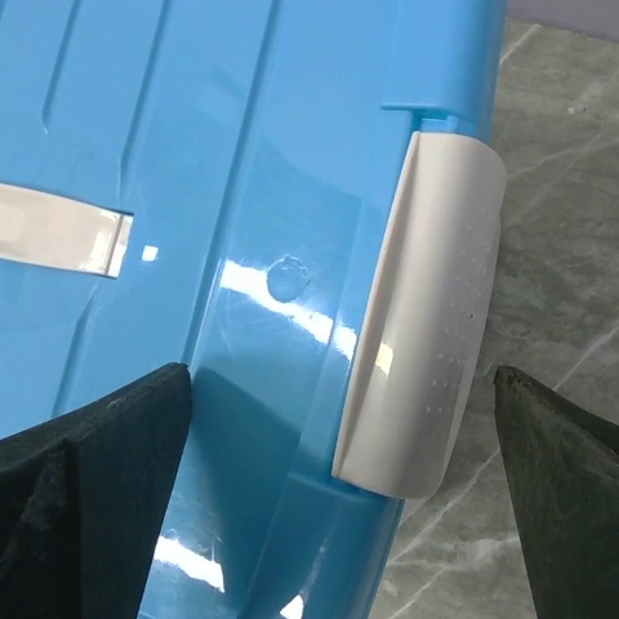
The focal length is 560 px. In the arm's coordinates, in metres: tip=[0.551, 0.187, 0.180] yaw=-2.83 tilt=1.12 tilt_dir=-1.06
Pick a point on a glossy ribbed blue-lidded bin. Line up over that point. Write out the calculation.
Glossy ribbed blue-lidded bin: at (217, 116)
Where the gripper would land: (340, 377)
Gap right in the picture ≈ -0.031 m
Gap up in the picture ≈ 0.074 m
Picture right, in the arm's axes = (cos(yaw), sin(yaw)) = (cos(-2.83), sin(-2.83)) = (-0.952, -0.307)
Picture up, in the arm's axes = (-sin(yaw), cos(yaw)) = (0.307, -0.952)
Move = gap right × picture right + gap up × picture up = -0.031 × (-0.952, -0.307) + 0.074 × (0.307, -0.952) = (0.052, -0.061) m
Goal = tip + move = (0.551, 0.187) + (0.052, -0.061) = (0.603, 0.126) m
Distance to move = √(0.052² + (-0.061)²) = 0.080 m
Already lined up (within 0.02 m)? 0.080 ≥ 0.02, so no
